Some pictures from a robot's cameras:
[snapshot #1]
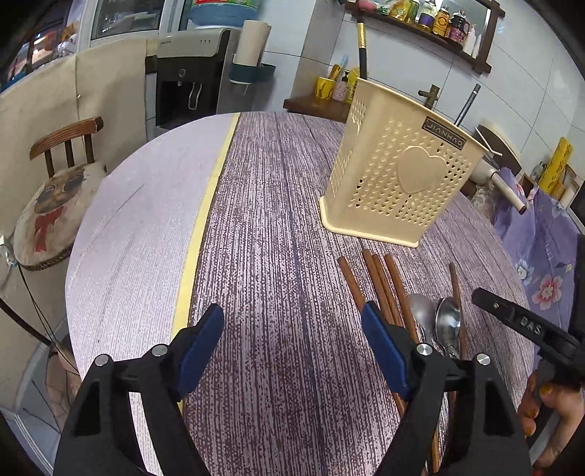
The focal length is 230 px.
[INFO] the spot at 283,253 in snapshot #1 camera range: 20.3 cm
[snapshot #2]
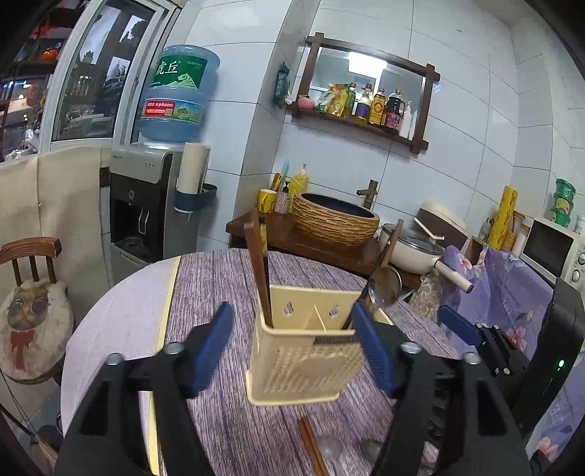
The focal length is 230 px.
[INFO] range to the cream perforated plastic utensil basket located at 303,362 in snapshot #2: 20.5 cm
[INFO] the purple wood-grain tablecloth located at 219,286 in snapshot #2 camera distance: 45.9 cm
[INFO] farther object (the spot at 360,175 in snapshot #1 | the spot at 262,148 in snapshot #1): the spot at 262,148 in snapshot #1
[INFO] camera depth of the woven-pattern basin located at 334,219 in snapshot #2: 78.9 cm
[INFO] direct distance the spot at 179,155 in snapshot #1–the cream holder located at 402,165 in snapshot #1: 29.0 cm
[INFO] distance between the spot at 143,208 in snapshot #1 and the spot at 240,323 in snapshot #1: 16.2 cm
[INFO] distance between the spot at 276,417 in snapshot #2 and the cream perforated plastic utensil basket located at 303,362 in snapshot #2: 11.1 cm
